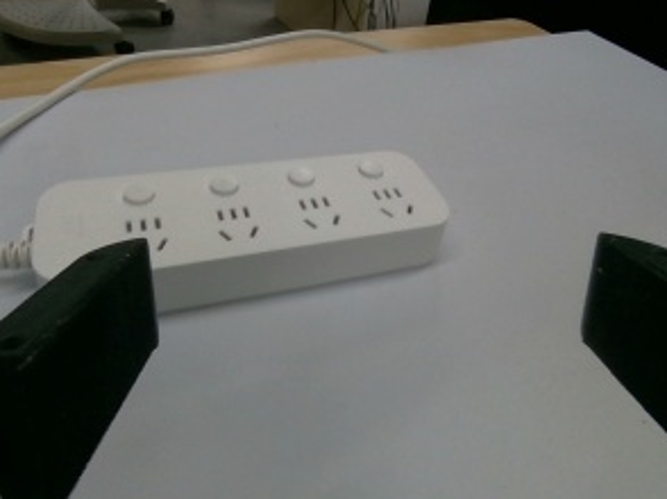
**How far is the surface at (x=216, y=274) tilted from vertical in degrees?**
6

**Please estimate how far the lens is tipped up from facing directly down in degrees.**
45

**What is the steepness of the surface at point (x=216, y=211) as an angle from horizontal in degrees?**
1

